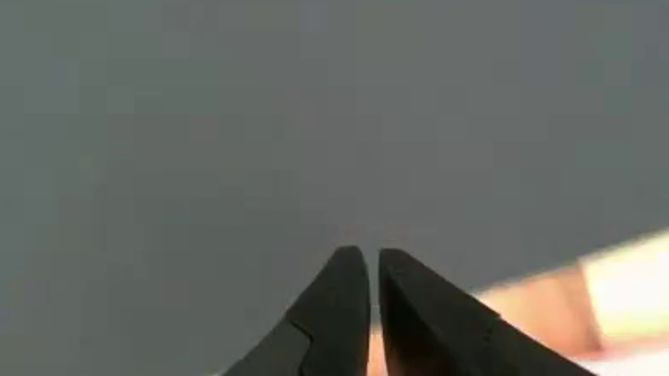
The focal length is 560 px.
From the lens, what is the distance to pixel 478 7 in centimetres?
16.8

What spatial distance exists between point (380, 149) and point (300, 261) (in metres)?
0.039

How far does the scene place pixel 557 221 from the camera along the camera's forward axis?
0.519 feet

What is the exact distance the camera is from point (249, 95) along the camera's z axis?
164 millimetres

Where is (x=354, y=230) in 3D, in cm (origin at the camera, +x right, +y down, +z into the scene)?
(0.5, 1.2, 15.9)

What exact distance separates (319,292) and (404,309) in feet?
0.043

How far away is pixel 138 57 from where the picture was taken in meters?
0.166

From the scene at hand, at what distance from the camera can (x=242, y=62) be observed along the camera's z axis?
0.166 m

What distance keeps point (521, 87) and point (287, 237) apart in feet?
0.266

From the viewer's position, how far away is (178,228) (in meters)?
0.159

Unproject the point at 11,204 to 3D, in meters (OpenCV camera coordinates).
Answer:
(-0.094, 0.005, 0.160)

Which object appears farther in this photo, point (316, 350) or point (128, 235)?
point (128, 235)

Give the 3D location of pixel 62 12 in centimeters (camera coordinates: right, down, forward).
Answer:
(-8.4, -5.4, 16.9)

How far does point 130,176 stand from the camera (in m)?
0.161

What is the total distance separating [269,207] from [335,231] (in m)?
0.020

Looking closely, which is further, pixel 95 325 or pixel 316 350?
pixel 95 325

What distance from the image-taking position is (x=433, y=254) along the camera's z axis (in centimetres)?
15.7

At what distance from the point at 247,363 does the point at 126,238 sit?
0.357 feet

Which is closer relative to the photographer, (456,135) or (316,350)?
(316,350)

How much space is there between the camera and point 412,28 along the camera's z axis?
0.167 m

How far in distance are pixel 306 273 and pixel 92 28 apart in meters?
0.099
